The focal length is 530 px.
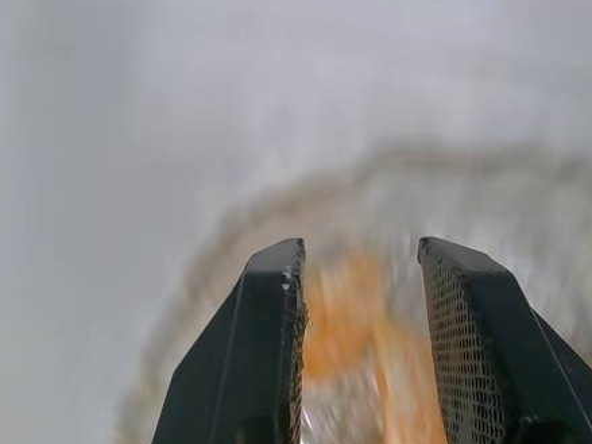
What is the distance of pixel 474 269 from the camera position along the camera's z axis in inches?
3.12

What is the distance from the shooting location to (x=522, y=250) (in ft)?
0.669

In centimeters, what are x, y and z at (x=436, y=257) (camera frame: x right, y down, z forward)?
(2.4, 0.6, 9.0)

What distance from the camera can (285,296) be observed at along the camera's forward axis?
0.074 m

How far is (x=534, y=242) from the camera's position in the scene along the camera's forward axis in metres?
0.204

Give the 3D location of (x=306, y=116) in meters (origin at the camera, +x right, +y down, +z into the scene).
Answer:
(0.004, -0.046, 0.227)

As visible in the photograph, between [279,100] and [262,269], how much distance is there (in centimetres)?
16.3

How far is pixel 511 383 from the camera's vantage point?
0.061m

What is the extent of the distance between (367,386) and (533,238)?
0.087 m

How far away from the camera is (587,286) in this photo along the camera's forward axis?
20.0cm

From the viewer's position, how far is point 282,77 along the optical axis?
23.4cm

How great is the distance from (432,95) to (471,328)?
0.561 feet

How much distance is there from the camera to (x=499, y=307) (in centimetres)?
7.1

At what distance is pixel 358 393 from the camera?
0.192 metres

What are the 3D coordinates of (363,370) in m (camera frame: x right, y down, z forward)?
(0.024, 0.054, 0.194)
